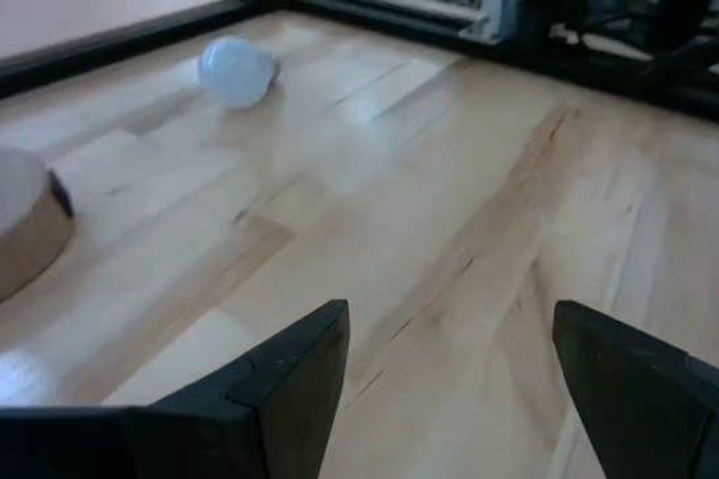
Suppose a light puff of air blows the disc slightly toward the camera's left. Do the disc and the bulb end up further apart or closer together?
further apart
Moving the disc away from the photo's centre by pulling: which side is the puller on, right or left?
left
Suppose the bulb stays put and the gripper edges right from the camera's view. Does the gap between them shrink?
no
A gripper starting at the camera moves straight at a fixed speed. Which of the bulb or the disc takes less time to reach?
the disc
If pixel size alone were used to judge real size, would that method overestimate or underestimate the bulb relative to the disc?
underestimate
